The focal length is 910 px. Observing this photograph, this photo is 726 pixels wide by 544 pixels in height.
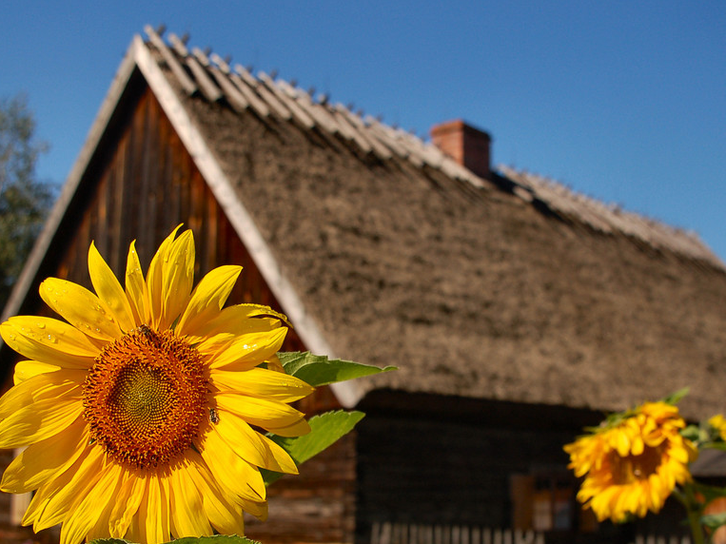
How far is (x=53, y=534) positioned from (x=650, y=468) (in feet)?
32.5

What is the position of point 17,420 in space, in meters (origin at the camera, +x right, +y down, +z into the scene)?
(-0.42, 0.18, 1.14)

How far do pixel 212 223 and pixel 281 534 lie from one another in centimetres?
320

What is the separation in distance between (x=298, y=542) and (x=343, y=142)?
529cm

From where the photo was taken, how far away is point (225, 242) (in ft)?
30.7

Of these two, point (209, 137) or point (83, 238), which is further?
point (83, 238)

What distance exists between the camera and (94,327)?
3.93 feet

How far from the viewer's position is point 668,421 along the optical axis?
2.17 metres

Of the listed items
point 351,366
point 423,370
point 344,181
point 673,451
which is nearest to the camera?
point 351,366

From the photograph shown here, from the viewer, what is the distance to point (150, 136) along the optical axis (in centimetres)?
1063

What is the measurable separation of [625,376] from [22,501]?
732 cm

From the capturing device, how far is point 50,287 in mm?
1199

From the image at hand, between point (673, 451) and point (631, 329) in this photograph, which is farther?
point (631, 329)

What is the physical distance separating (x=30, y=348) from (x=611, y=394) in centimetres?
968

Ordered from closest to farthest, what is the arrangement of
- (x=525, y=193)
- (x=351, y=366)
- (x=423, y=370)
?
(x=351, y=366)
(x=423, y=370)
(x=525, y=193)

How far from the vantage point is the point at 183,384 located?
44.5 inches

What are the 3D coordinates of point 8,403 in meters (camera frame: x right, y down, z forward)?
(-0.43, 0.16, 1.14)

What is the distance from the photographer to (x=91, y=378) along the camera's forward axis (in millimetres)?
1183

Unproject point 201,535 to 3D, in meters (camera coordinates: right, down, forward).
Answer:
(-0.19, 0.31, 1.09)

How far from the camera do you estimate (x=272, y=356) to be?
1067mm

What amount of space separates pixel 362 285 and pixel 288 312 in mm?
986

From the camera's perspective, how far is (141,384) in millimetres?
1140

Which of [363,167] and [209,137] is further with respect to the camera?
[363,167]
